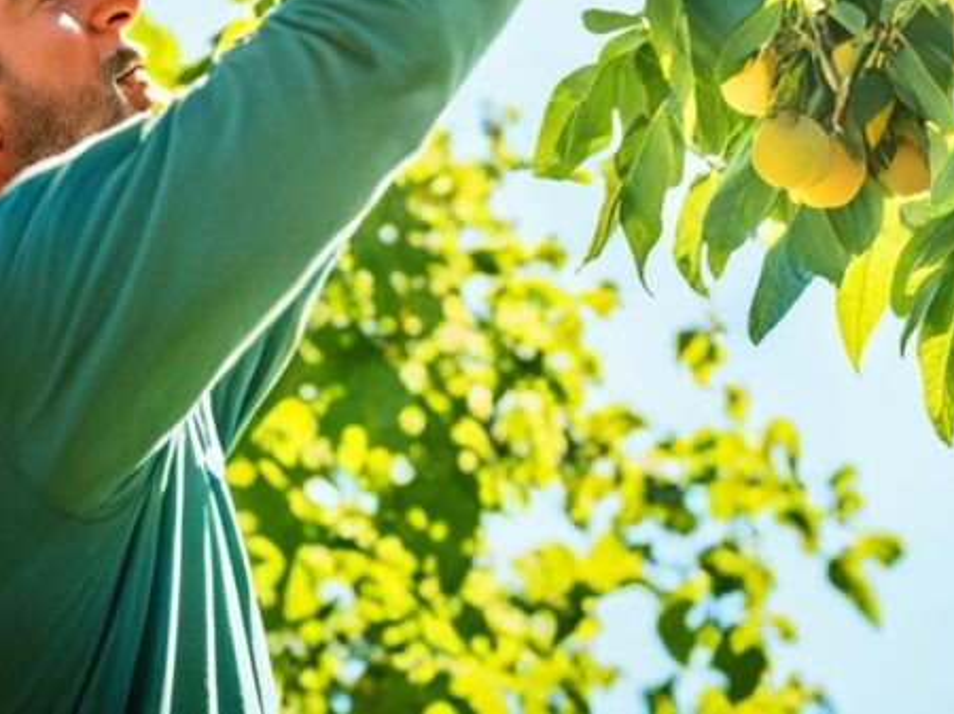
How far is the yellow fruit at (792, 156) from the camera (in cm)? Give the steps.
Opposite edges: (749, 151), (833, 151)
Real span ≈ 7.4 cm
Apparent span = 833 - 749 = 84 px
Focal length ≈ 2550 px
Depth = focal length · real span / apparent span = 2550 · 7.4 / 84 = 224.6 cm
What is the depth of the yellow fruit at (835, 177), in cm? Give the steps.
Opposite edges: (851, 150), (804, 206)
Real span ≈ 6.7 cm
Apparent span = √((851 - 804)² + (206 - 150)²) = 73 px
Depth = focal length · real span / apparent span = 2550 · 6.7 / 73 = 234.0 cm
